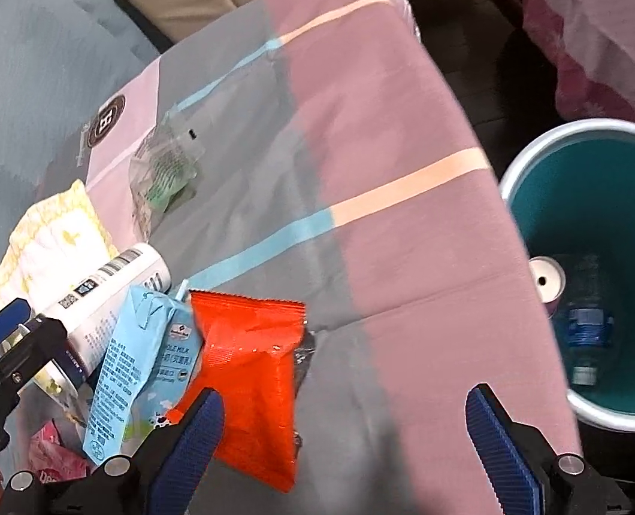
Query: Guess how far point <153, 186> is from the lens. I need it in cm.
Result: 27.1 centimetres
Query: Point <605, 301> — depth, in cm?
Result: 32.3 centimetres
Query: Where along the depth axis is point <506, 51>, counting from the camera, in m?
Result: 0.804 metres
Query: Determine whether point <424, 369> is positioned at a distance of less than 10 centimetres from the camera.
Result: No
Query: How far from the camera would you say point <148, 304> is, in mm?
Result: 199 millimetres
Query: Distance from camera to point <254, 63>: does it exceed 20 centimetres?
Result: Yes
